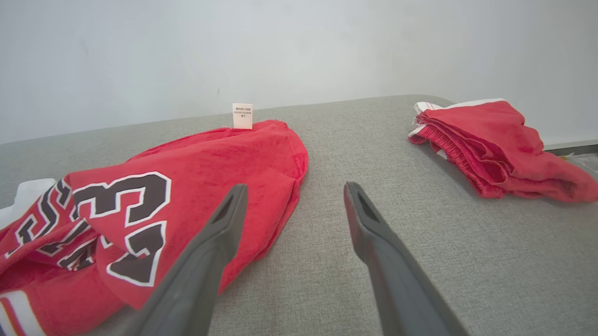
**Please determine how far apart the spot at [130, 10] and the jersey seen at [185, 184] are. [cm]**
Roughly 52.2 centimetres.

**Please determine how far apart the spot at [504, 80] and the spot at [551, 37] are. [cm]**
Roughly 13.4 centimetres.

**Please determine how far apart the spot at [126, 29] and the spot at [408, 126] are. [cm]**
Roughly 59.2 centimetres.

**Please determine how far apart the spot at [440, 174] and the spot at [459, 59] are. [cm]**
Roughly 48.4 centimetres.

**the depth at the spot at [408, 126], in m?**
Roughly 0.349 metres.

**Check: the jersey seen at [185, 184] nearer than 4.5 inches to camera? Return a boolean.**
False

